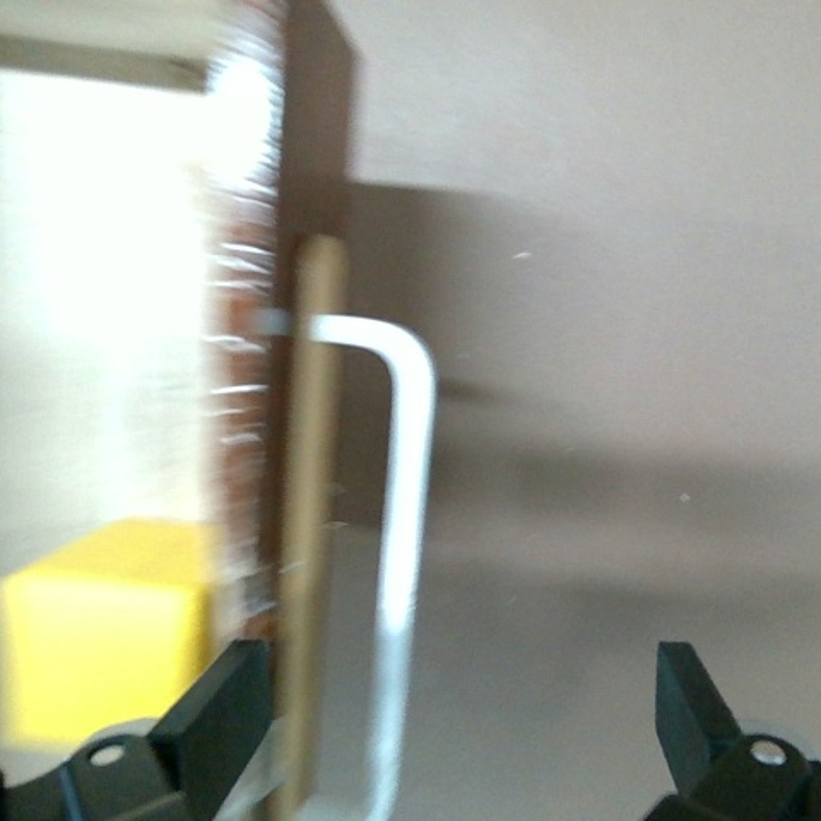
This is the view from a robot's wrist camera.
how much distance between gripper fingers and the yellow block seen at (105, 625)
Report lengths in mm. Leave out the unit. 97
